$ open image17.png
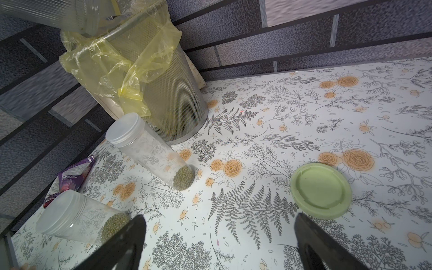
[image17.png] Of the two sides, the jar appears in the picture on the left.
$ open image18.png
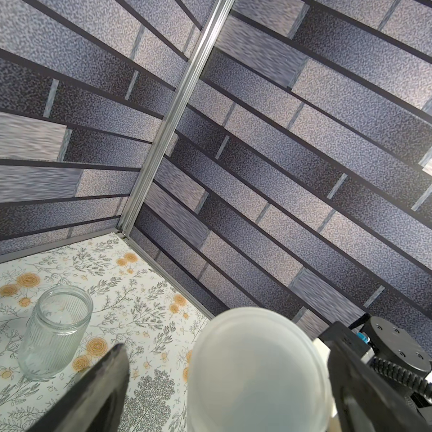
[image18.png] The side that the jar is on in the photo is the left.
